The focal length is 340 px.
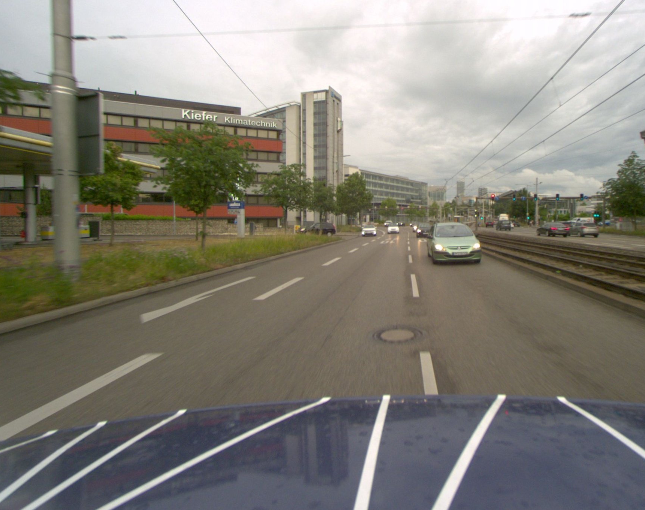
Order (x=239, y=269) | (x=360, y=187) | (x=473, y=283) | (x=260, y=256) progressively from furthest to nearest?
(x=360, y=187) → (x=260, y=256) → (x=239, y=269) → (x=473, y=283)

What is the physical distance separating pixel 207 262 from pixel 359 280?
6188 millimetres

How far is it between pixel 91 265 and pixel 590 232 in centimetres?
3765

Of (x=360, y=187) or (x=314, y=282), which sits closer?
(x=314, y=282)

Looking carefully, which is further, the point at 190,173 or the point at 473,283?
the point at 190,173

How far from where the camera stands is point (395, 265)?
13.2 metres

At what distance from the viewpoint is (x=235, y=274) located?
43.5ft

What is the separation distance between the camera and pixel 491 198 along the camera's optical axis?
4903cm

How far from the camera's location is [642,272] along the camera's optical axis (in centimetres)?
913

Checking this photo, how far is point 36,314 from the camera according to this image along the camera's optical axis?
24.2ft

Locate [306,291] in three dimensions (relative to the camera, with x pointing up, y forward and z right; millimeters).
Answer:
(-910, 9029, -312)

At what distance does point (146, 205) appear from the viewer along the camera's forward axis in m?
59.7

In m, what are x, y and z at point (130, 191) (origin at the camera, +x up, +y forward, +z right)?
(3.48, 20.01, -9.77)

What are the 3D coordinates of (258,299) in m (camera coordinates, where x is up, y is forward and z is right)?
(-1.02, 8.54, -1.39)

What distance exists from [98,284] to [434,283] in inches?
331

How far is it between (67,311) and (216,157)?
693cm

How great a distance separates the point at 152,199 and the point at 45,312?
190 feet

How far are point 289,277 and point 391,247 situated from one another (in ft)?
43.1

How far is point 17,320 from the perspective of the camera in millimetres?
7122

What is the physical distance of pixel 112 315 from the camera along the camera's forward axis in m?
8.09

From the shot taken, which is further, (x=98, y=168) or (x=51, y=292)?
(x=98, y=168)

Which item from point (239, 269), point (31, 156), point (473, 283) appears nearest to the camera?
point (473, 283)

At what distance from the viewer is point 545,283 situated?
7.60 meters
